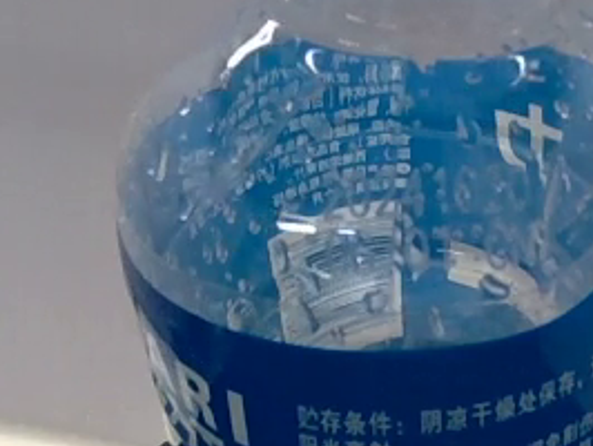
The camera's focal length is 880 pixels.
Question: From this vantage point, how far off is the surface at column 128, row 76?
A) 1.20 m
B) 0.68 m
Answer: B)

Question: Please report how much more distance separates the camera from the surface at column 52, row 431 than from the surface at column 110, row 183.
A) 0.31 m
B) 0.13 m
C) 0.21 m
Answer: B)

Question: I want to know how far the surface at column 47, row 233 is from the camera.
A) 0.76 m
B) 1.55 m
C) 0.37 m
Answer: A)

